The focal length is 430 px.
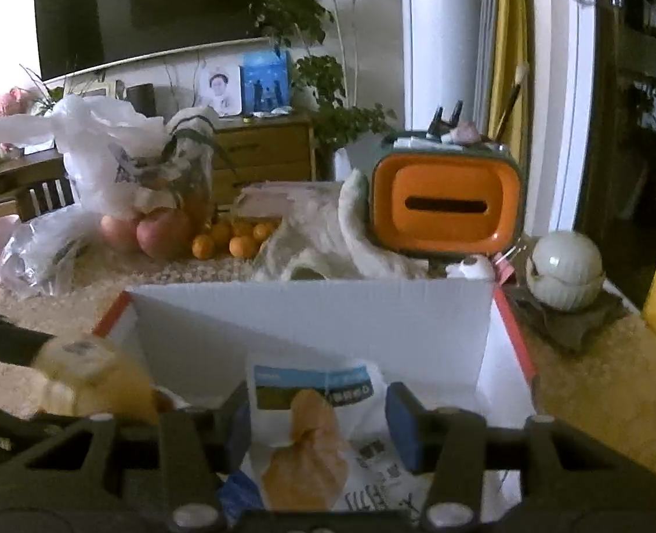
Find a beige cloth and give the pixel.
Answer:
[335,242]

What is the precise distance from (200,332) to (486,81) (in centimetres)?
142.2

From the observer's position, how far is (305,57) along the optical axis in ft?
5.371

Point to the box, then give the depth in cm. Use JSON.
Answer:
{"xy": [311, 323], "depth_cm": 30.7}

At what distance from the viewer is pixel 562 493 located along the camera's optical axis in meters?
0.053

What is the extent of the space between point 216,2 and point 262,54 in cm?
32.4

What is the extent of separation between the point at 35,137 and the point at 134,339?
32.3cm

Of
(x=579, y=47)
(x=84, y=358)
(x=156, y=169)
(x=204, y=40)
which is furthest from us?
(x=204, y=40)

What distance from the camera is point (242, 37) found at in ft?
5.312

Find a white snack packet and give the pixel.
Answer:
(316, 433)

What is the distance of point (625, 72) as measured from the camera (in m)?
1.341

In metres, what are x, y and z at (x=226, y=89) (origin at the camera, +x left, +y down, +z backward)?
(0.455, -0.806, -1.803)

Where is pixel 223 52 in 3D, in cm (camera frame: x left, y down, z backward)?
(46.9, -97.1, -174.3)

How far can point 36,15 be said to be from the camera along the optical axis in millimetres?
1433

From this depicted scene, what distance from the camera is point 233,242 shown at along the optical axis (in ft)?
1.868

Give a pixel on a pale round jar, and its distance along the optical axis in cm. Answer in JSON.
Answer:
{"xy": [567, 267], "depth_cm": 39.2}

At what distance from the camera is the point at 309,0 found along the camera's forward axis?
1.459m

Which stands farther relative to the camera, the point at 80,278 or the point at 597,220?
the point at 597,220

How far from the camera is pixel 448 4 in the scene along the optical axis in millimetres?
1310

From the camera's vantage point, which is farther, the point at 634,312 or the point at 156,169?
the point at 156,169

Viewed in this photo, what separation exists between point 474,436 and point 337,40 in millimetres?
1834
